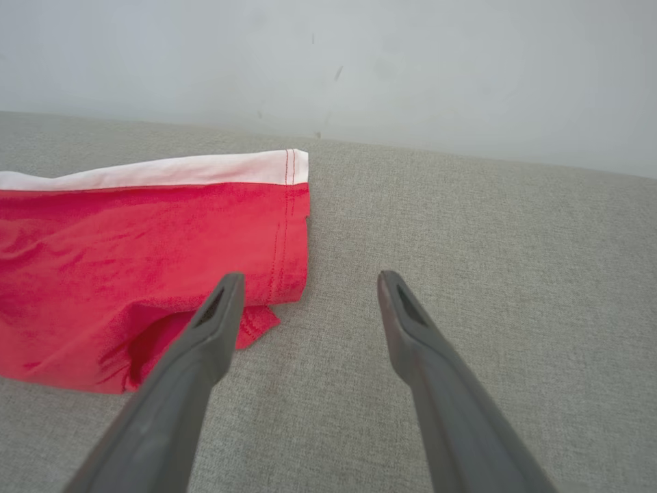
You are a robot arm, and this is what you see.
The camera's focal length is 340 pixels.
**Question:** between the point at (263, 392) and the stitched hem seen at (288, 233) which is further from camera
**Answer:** The stitched hem seen at (288, 233), it's more distant.

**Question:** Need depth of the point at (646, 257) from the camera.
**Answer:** About 22.5 centimeters from the camera.

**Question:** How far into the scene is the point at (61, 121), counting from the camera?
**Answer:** About 35.8 centimeters from the camera.

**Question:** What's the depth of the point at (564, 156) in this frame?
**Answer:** 42.9 centimeters or so.

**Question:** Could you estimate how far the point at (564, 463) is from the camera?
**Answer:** 14.9 centimeters.

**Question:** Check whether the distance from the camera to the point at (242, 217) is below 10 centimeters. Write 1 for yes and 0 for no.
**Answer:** 0

